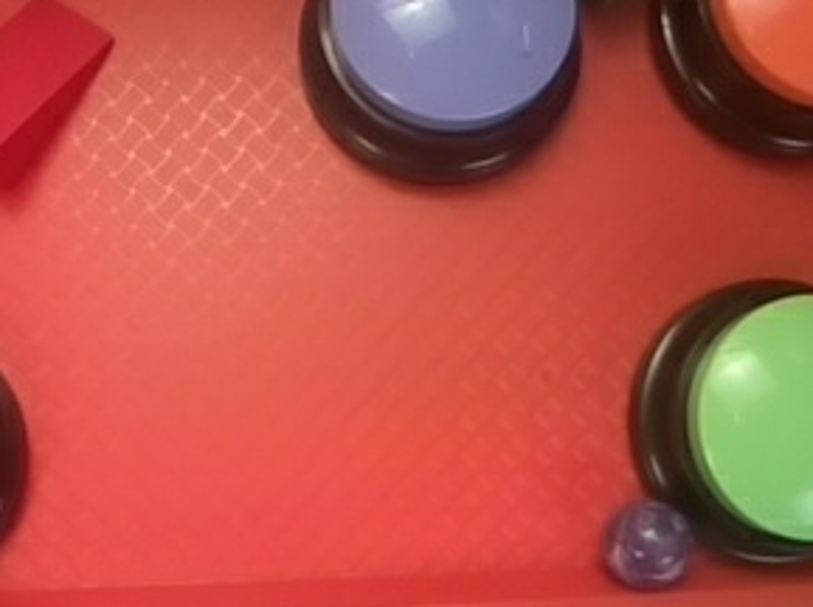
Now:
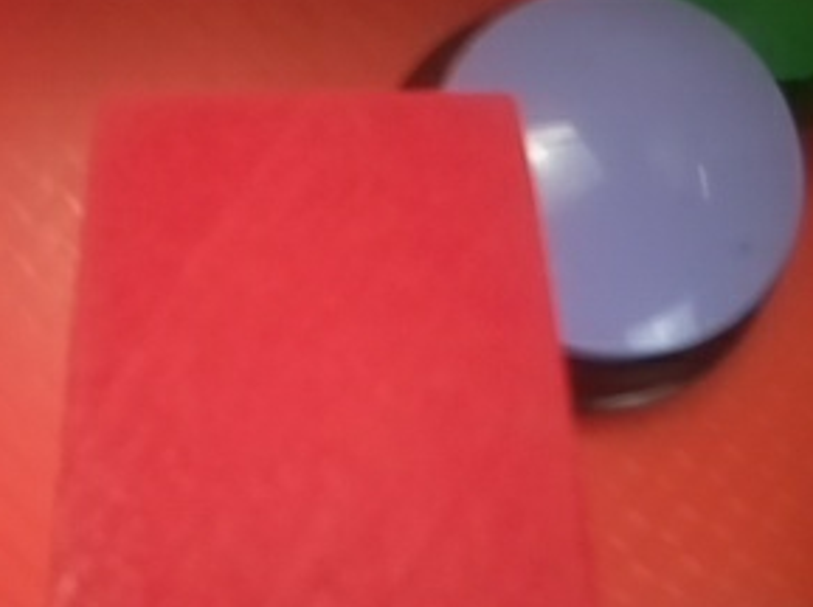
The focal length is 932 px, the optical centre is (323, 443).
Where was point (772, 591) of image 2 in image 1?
[569, 319]
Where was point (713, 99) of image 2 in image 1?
out of view
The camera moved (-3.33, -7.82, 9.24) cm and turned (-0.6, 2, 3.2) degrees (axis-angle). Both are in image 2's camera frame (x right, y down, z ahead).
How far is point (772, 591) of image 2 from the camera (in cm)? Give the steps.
Match in image 1: (569, 319)
Lens distortion: too large to triangulate
Depth by eye ≈ 19.9 cm
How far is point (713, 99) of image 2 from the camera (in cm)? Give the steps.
Match in image 1: out of view, so can't triangulate
Depth by eye ≈ 16.9 cm
